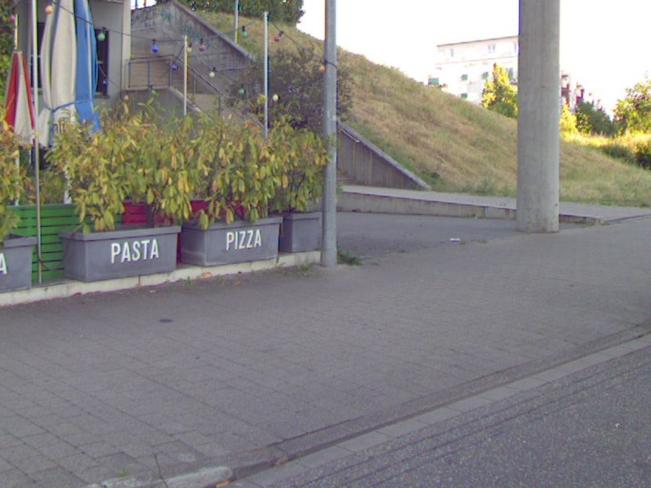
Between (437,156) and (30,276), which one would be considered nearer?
(30,276)

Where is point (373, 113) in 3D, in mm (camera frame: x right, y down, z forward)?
(1367, -3592, 24017)

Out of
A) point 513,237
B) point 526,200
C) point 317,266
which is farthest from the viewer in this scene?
point 526,200

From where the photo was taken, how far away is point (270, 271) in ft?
27.7

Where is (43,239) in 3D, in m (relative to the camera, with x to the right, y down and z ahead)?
(-2.52, -0.03, 7.37)

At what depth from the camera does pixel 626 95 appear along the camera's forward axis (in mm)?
71319

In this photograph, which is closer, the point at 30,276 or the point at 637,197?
the point at 30,276

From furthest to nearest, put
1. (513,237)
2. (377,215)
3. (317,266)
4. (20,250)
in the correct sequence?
(377,215) → (513,237) → (317,266) → (20,250)

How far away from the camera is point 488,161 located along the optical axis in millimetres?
24282

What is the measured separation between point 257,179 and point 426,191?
1101 centimetres

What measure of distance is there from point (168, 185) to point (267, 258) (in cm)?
157

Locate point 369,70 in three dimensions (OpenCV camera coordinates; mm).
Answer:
(1543, -5875, 29416)

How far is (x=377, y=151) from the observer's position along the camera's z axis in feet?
69.2

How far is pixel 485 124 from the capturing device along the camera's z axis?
29605mm

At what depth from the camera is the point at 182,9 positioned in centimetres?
2624

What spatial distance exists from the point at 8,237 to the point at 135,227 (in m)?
1.20

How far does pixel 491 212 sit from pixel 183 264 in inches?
331

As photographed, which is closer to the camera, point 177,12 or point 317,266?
point 317,266

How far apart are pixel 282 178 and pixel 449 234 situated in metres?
3.83

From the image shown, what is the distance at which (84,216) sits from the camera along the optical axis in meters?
7.64

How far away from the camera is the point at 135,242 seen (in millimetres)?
7428

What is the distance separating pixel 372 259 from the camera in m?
9.41

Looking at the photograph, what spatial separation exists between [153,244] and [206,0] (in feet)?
70.8
